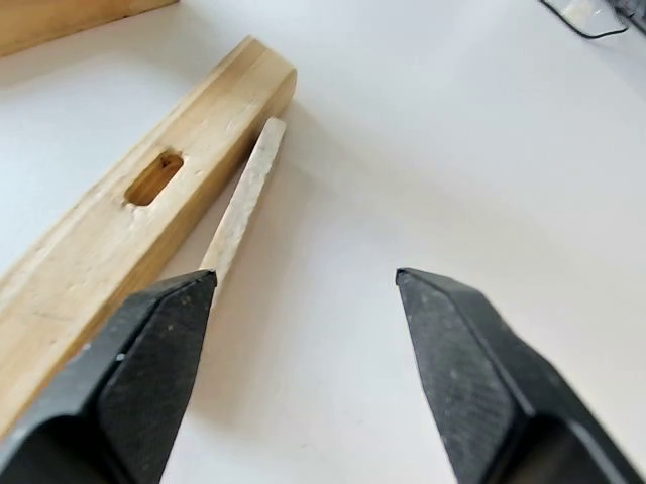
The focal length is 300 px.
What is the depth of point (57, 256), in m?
0.096
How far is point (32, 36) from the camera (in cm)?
14.1
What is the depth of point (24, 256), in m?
0.093
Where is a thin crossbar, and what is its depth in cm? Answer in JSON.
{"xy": [240, 207], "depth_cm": 13.0}
